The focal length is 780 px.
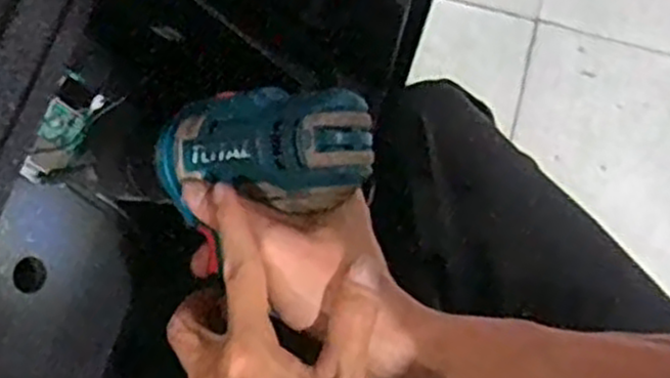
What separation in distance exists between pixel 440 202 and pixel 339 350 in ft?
0.996

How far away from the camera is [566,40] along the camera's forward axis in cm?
125.0

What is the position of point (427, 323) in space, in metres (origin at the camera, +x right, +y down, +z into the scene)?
(0.041, 0.060, 0.354)

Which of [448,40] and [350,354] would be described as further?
[448,40]

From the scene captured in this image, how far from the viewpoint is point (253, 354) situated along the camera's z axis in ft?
1.035

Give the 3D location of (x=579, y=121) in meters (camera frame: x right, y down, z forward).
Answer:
(0.363, -0.101, 1.199)

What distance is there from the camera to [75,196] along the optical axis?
1.775 ft

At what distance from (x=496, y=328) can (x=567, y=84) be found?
0.933 metres

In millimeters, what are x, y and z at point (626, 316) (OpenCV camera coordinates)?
(213, 93, 597)

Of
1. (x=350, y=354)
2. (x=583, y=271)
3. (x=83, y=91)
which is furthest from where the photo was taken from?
(x=583, y=271)

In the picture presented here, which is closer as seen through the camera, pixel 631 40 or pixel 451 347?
pixel 451 347

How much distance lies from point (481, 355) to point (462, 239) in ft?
0.880

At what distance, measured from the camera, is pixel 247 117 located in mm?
376

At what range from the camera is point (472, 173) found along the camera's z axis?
2.015 ft

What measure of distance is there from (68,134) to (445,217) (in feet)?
0.960

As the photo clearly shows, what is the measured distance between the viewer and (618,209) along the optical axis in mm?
1154

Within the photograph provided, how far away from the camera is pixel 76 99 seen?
531 mm

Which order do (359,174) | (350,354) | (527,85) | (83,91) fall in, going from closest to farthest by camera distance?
(350,354)
(359,174)
(83,91)
(527,85)

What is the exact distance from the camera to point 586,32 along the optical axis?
1256 millimetres

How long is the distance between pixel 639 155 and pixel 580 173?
0.301ft

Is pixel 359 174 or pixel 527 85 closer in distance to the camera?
pixel 359 174

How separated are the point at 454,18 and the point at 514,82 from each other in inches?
5.37

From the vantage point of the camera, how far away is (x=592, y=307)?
1.982ft
